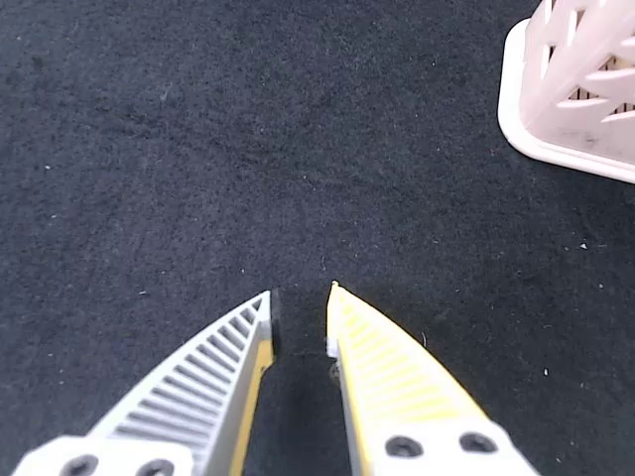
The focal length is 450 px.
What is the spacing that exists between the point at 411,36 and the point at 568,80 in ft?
0.224

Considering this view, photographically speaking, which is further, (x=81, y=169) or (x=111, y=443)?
(x=81, y=169)

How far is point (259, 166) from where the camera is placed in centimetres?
16.5

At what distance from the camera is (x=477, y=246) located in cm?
16.2

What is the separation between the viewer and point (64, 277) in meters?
0.146

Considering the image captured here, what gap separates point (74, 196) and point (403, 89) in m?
0.130

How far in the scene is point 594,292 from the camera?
0.160 meters

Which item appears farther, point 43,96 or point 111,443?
point 43,96

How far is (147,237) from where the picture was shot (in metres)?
0.153

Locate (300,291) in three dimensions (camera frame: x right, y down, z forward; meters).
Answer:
(-0.002, 0.020, 0.151)

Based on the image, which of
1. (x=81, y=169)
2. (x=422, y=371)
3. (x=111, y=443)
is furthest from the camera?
(x=81, y=169)

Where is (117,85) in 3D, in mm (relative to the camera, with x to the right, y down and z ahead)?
(-71, -55, 171)

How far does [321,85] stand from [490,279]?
97 mm

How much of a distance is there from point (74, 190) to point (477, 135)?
151 millimetres

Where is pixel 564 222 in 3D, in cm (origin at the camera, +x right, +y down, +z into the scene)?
(9.6, -0.4, 16.8)

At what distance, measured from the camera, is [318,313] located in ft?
0.489

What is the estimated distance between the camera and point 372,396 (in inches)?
3.61

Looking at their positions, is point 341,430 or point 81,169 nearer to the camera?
point 341,430

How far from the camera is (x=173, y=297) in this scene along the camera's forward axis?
147 millimetres

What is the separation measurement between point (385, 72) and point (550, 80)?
60 millimetres

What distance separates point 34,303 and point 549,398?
16.7 centimetres

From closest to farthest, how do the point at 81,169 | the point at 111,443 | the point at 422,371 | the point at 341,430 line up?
the point at 111,443
the point at 422,371
the point at 341,430
the point at 81,169

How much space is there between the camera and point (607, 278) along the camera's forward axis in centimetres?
16.2
